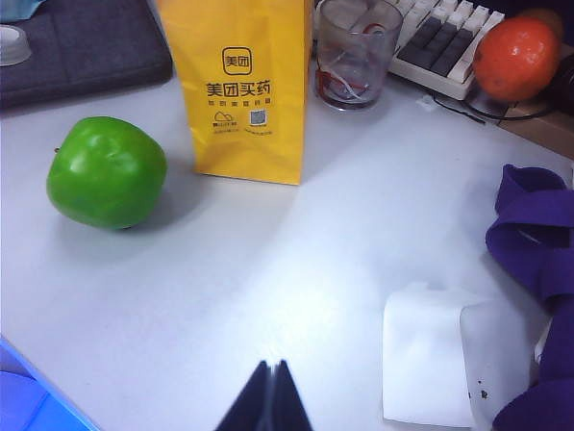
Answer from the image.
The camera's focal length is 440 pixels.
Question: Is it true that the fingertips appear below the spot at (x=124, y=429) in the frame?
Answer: No.

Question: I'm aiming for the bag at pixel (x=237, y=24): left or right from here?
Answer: That's left.

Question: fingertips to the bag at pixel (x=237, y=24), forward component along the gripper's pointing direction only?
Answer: The bag at pixel (x=237, y=24): 227 mm.

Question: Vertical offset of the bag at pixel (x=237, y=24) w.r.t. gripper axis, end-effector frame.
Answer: You need 31 mm up.

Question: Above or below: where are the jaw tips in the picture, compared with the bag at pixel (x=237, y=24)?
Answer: In the picture, the jaw tips are below the bag at pixel (x=237, y=24).

